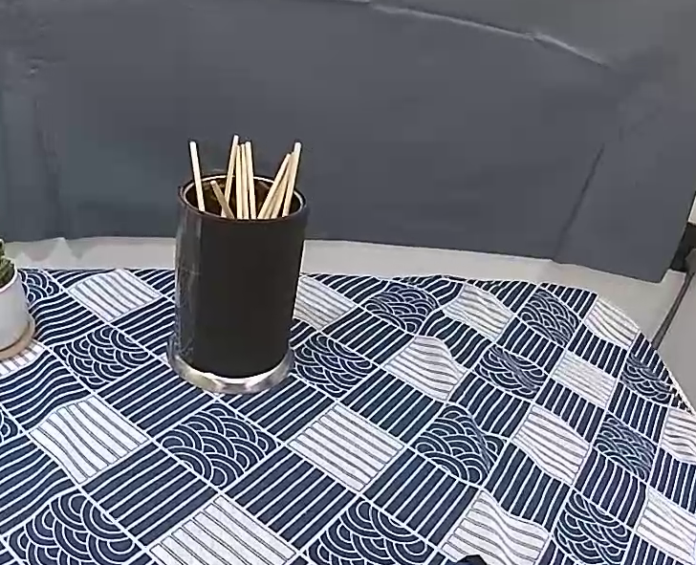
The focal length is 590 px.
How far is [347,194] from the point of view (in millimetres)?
734

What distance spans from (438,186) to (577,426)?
345 mm

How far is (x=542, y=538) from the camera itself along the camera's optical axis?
426 mm

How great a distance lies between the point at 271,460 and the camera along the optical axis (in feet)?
1.464

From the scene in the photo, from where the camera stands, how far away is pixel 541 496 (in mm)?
468

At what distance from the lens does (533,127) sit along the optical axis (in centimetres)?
73.6

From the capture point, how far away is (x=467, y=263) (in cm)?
83.0

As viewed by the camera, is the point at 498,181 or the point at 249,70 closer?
the point at 249,70

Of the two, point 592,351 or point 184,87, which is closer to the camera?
point 184,87

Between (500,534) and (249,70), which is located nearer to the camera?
(500,534)

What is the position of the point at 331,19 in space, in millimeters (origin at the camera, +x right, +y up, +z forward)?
(-4, 293, 612)

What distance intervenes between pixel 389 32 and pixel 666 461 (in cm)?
54.7

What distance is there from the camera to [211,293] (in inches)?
18.24

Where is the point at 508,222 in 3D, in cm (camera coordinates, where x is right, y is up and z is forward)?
(22.7, 8.9, 80.8)

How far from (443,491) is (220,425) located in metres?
0.193

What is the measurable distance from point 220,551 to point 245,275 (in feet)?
0.686

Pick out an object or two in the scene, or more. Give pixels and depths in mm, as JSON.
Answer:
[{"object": "black holder", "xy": [239, 286], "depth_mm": 460}]

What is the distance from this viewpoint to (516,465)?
0.493 meters
